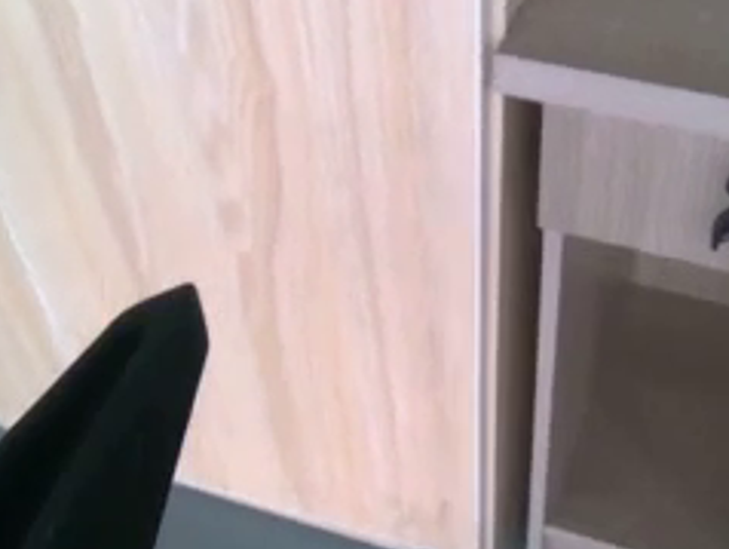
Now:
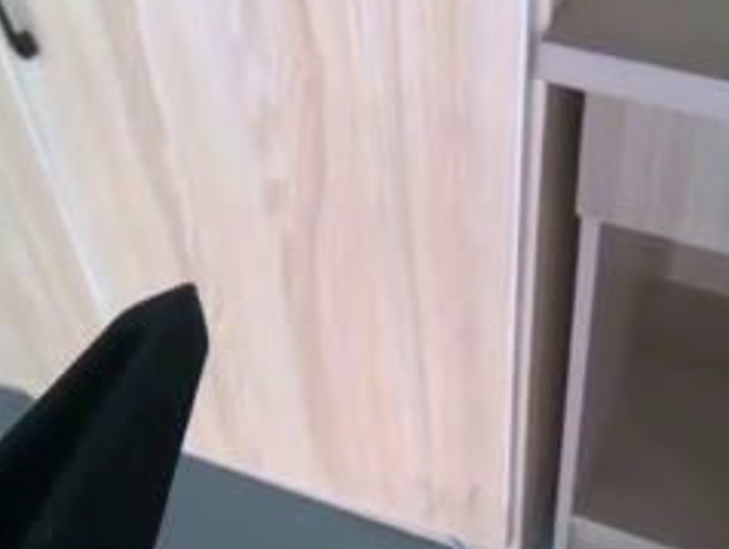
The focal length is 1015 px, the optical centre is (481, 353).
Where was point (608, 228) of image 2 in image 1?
[570, 239]
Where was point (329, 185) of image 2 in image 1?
[285, 203]
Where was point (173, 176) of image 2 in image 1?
[125, 197]
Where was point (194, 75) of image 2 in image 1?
[142, 94]
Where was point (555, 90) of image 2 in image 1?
[513, 102]
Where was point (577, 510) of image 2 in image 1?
[550, 520]
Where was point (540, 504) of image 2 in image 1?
[512, 515]
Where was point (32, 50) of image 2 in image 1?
out of view
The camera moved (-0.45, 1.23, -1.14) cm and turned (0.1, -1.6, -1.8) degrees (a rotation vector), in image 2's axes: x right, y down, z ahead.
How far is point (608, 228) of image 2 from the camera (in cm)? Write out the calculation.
In image 1: (570, 239)
Lens distortion: small
Without the rotation = (570, 239) rotated by (-0.1, 1.6, 1.8) degrees = (602, 244)
Parallax in y = 244 − 228 = 16 px
Pixels from centre = 244 − 353 = -109 px
Depth = (focal length × move down − pixels from centre × move ahead) ÷ parallax = (1015 × 1.23 − (-109) × (-1.14)) ÷ 16 = (1248.45 − 124.26) ÷ 16 = 1124.19 ÷ 16 = 70.3 cm
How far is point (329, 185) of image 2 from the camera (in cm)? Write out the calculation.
In image 1: (285, 203)
Lens distortion: small
Without the rotation = (285, 203) rotated by (-0.1, 1.6, 1.8) degrees = (319, 200)
Parallax in y = 200 − 185 = 15 px
Pixels from centre = 200 − 353 = -153 px
Depth = (focal length × move down − pixels from centre × move ahead) ÷ parallax = (1015 × 1.23 − (-153) × (-1.14)) ÷ 15 = (1248.45 − 174.42) ÷ 15 = 1074.03 ÷ 15 = 71.6 cm
